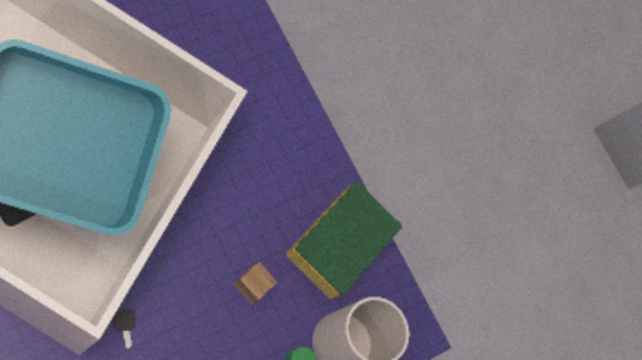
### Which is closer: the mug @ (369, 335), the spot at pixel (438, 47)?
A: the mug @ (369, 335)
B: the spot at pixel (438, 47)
A

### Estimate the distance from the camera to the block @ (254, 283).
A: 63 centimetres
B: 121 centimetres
B

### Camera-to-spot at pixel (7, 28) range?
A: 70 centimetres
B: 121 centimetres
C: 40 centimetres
B

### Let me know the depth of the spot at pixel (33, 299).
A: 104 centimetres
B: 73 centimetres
A

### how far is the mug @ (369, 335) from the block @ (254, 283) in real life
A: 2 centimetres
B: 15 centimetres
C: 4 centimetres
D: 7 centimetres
B

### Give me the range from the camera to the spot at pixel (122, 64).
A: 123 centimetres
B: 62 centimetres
A

